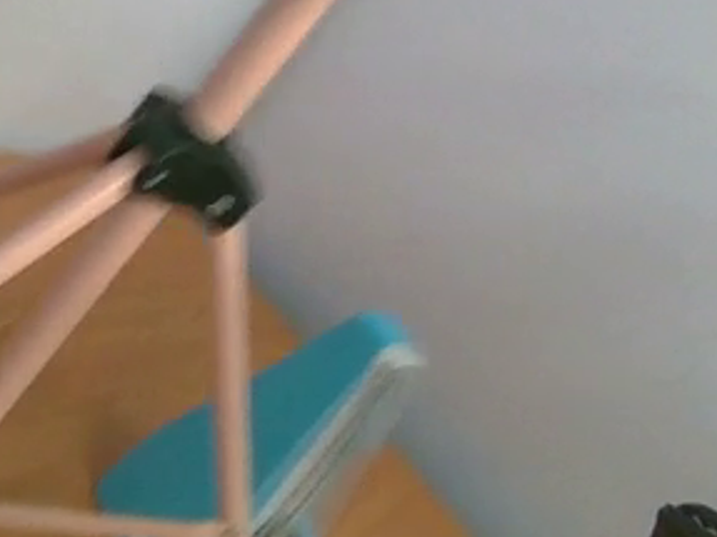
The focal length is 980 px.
[request] What's the distance to pixel (665, 273) from the camera position? Reply in plain English.
[reply] Close to 0.840 meters.
[request] How distant is pixel (151, 310) from pixel (96, 188)? Reply in plain English.
[reply] Just about 0.456 meters.
[request] Give me the range from the camera to pixel (151, 310). Reply in plain English.
[reply] 0.770 meters.
[request] What distance separates pixel (98, 338) from pixel (186, 248)? Reply in plain English.
[reply] About 0.217 meters.
[request] Judging by depth only, is pixel (98, 338) nearer to the viewer than pixel (186, 248)?
[reply] yes
